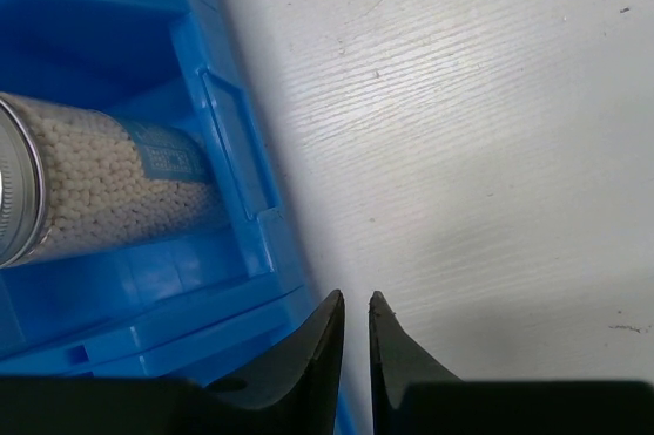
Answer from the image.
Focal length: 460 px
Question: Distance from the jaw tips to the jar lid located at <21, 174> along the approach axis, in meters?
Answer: 0.018 meters

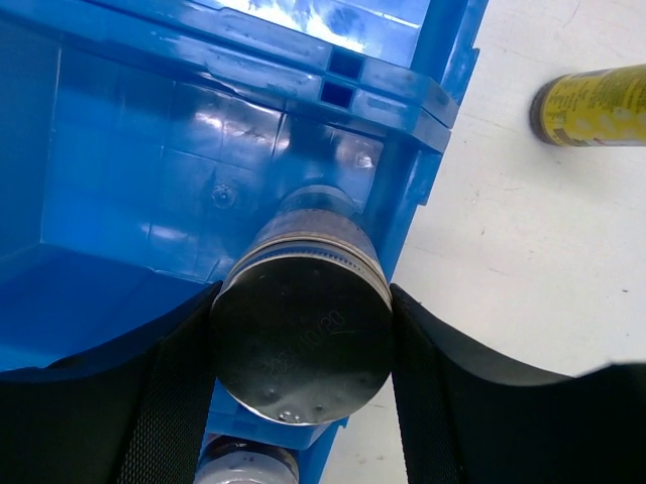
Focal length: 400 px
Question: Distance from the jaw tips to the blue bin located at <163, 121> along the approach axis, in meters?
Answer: 0.133 meters

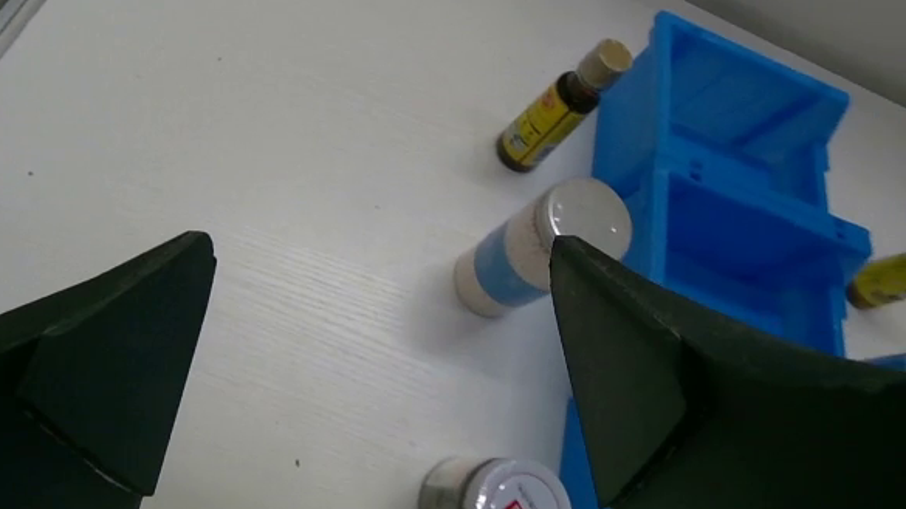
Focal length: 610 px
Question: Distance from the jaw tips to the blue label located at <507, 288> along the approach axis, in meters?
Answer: 0.123 meters

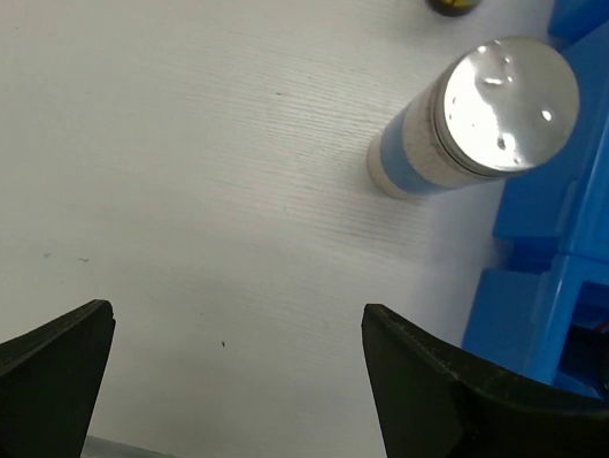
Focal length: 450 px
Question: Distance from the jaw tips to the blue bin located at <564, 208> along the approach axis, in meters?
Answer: 0.095 meters

